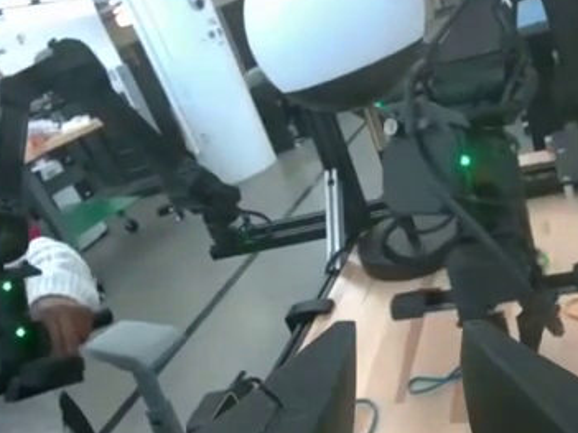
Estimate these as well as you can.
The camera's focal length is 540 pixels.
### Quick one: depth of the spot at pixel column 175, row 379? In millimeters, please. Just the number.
2302

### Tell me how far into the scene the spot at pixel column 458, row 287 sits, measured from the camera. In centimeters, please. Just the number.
35.0

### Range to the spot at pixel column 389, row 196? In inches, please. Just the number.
14.3

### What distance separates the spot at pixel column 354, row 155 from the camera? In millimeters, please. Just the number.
814

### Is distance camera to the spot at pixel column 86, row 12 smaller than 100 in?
nope

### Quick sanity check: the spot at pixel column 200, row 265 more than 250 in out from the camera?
nope

